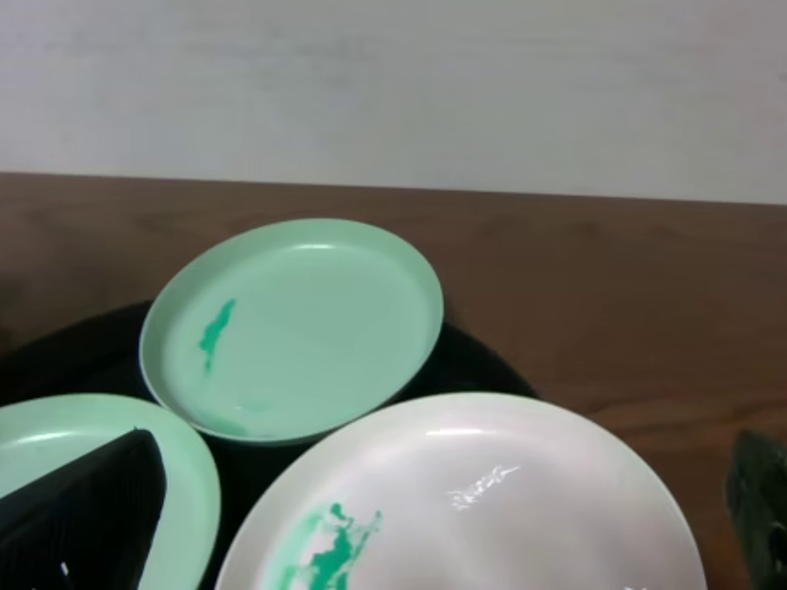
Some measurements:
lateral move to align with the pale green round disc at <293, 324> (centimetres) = left by 9.5
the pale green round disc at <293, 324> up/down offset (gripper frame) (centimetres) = down by 11.6
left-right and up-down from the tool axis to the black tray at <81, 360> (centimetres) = left by 22.4; down by 12.9
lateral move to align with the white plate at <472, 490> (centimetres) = right by 1.7
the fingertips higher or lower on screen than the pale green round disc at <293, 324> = lower
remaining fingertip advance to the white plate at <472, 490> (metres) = 0.130
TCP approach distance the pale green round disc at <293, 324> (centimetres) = 25.3
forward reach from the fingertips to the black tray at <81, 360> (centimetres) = 22.8
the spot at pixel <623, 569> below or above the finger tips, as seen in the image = below
